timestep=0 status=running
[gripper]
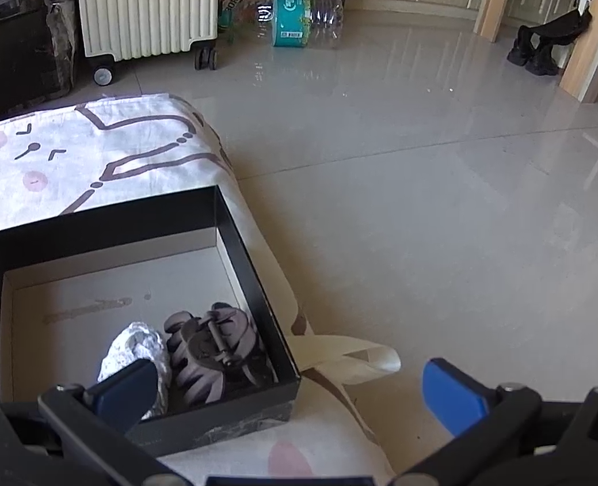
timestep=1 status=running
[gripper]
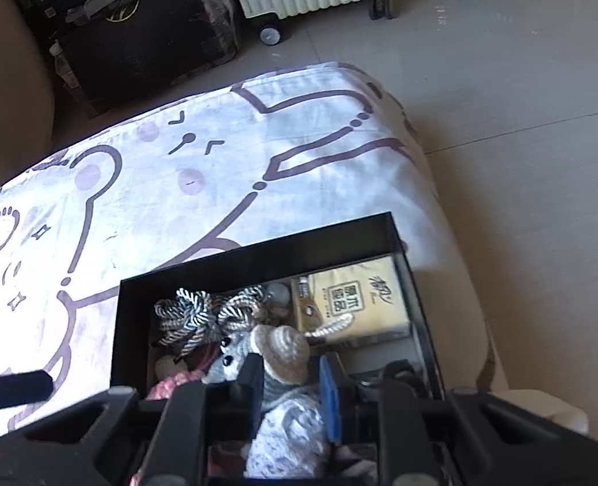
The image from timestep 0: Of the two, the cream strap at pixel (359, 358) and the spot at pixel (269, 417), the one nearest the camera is the spot at pixel (269, 417).
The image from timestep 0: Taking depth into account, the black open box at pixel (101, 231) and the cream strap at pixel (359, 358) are 23 centimeters apart.
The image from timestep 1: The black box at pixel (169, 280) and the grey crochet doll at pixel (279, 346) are 10 centimeters apart.
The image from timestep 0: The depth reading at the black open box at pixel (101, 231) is 32 centimeters.
